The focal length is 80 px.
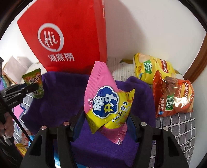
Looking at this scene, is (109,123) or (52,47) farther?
(52,47)

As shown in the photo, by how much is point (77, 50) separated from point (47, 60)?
129 mm

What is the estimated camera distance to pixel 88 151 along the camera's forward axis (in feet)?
0.443

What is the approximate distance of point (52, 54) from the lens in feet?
0.564

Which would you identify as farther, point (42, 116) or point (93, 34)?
point (42, 116)

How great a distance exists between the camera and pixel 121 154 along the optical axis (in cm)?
12.6

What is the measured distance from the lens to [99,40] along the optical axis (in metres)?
0.148

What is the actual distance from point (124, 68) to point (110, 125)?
0.226 m

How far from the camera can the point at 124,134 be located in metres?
0.114

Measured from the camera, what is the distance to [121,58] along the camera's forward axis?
299 mm

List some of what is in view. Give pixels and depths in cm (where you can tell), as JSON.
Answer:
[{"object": "yellow chip bag", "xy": [153, 68], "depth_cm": 19.6}, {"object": "green packet", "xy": [34, 81]}, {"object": "grey grid cloth", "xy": [178, 129]}, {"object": "red chip bag", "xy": [173, 92], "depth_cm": 14.6}]

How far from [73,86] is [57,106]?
77 millimetres

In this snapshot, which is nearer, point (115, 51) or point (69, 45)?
point (69, 45)

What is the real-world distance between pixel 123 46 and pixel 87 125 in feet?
0.916

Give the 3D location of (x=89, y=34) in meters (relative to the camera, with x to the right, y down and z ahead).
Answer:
(-0.031, -0.102, 0.125)

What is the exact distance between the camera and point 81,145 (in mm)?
144

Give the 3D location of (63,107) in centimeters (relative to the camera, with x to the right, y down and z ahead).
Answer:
(-11.6, 5.4, 19.5)

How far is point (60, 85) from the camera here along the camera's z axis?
0.756 ft
